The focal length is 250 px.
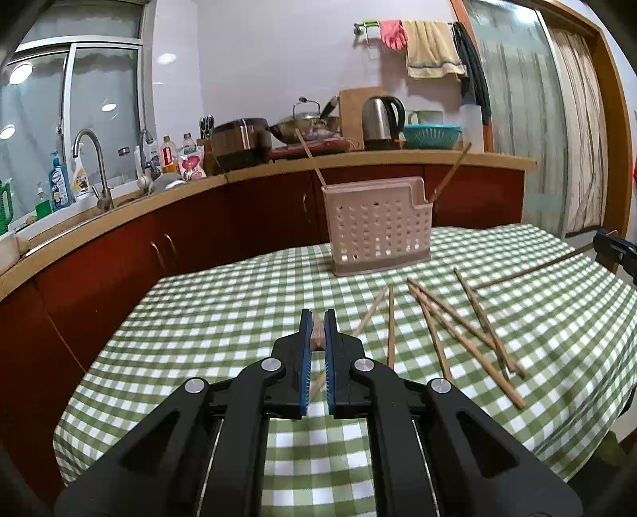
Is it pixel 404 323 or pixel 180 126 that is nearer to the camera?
pixel 404 323

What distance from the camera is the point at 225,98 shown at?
51.13 inches

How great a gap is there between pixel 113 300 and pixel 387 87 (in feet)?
4.767

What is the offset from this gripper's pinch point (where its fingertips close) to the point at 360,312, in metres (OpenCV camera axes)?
(0.057, 0.041, 0.194)

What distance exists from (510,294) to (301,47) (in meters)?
1.524

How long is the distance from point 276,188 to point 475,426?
2.916 ft

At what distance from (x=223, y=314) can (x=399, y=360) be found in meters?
0.262

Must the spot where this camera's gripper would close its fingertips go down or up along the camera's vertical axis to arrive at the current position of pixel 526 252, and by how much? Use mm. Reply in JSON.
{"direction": "up", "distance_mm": 43}

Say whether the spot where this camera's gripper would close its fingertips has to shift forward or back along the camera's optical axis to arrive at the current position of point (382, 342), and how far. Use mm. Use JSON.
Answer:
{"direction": "forward", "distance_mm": 135}

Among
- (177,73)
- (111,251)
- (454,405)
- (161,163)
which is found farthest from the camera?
(177,73)

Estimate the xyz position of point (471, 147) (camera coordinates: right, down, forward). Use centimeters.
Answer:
(68.0, -48.5, 85.4)

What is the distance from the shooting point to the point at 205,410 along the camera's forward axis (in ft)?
0.175

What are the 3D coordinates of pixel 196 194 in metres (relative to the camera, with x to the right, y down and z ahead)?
(-0.422, -0.215, 0.754)

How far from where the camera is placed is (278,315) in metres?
0.340

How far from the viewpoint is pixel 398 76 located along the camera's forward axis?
0.983m

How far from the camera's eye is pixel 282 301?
1.220 ft

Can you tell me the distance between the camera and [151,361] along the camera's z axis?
0.848 feet

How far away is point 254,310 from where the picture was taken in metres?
0.357

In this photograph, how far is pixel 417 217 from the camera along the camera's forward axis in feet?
1.272

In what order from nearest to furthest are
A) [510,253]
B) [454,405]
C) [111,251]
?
1. [454,405]
2. [510,253]
3. [111,251]

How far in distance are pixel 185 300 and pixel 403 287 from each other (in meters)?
0.384

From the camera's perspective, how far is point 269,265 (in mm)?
498

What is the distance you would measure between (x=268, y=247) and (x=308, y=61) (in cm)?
108.9

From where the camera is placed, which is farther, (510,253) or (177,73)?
(177,73)

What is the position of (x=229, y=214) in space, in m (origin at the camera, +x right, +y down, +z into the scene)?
(-0.358, -0.170, 0.934)

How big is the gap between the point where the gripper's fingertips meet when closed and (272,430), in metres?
0.135
